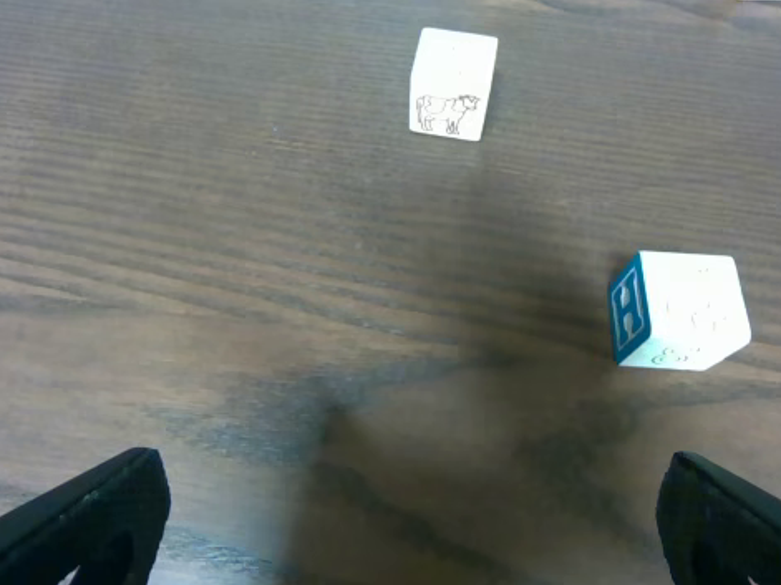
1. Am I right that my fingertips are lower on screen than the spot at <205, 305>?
yes
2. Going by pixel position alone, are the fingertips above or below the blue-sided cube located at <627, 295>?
below
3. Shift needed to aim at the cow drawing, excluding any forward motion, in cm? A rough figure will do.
1 right, 4 up
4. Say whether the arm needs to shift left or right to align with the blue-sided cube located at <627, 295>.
right
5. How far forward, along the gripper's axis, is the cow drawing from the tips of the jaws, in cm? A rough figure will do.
15
